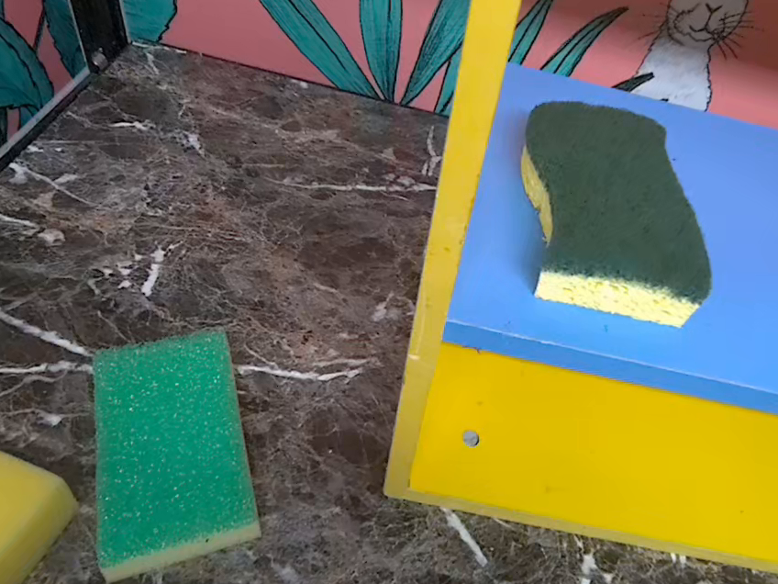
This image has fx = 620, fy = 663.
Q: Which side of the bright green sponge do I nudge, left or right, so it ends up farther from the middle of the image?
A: Right
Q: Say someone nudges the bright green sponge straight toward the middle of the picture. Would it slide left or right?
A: Right
